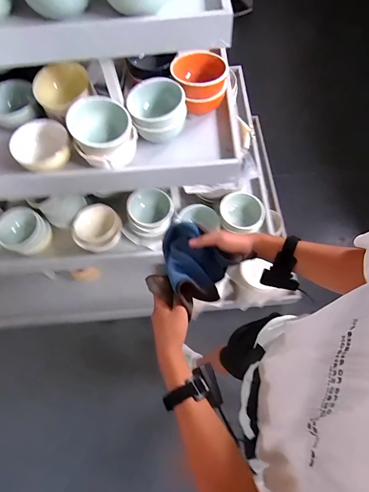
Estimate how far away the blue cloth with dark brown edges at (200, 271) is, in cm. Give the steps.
Edges: (164, 234), (224, 277)
Physical size ≈ 13.9 cm
Apparent size = sqrt((224 - 164)^2 + (277 - 234)^2) = 74 px
Focal length ≈ 300 px
Depth = focal length * physical size / apparent size = 300 * 13.9 / 74 = 56.4 cm
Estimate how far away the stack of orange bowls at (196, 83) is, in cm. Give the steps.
Edges: (199, 50), (199, 115)
Physical size ≈ 18.5 cm
Apparent size = 115 - 50 = 65 px
Depth = focal length * physical size / apparent size = 300 * 18.5 / 65 = 85.4 cm
